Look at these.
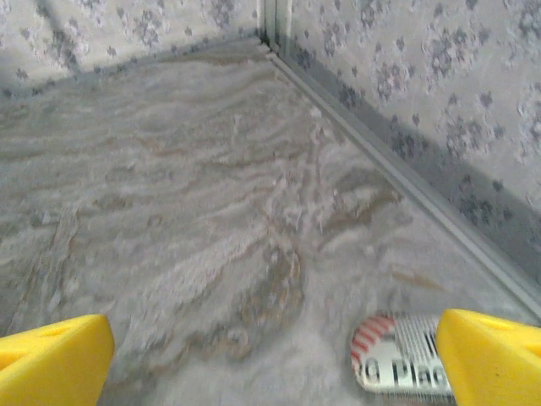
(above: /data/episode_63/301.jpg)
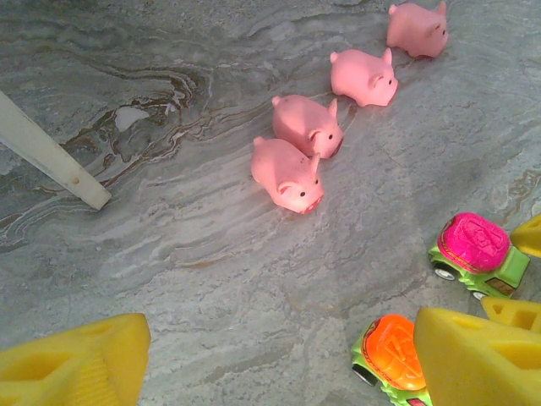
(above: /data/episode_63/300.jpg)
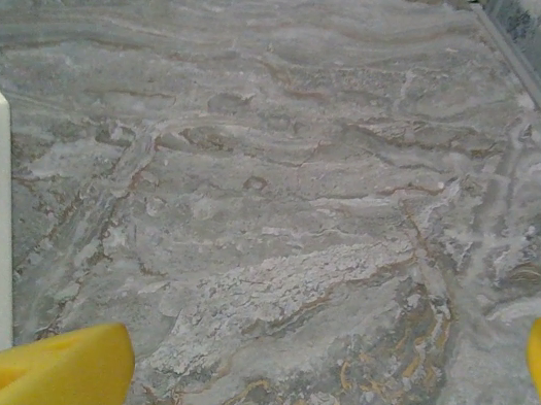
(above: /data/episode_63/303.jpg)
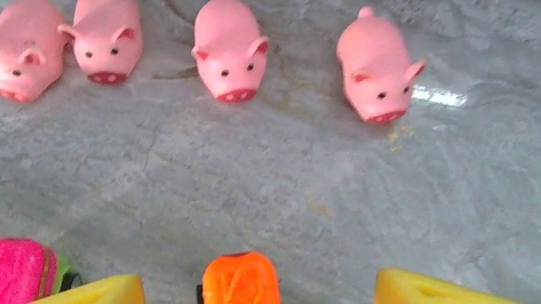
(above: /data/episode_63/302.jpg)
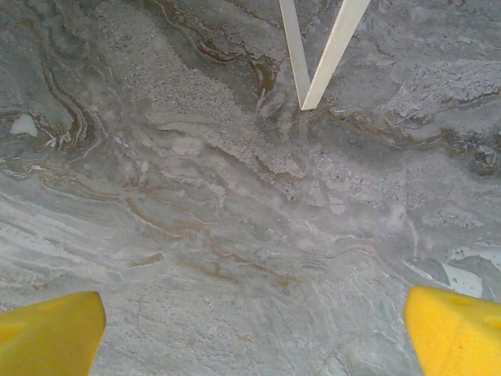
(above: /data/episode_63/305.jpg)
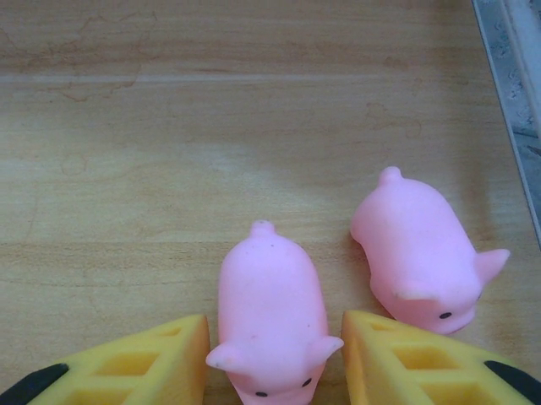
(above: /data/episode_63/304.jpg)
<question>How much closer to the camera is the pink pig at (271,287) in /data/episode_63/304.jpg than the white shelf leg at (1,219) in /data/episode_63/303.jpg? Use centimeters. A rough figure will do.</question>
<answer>15 cm</answer>
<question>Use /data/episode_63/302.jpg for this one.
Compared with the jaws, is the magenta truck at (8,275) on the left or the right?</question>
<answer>Left</answer>
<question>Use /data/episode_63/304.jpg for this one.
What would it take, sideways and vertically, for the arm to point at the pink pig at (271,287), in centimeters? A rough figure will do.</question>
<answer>Left: 0 cm, up: 2 cm</answer>
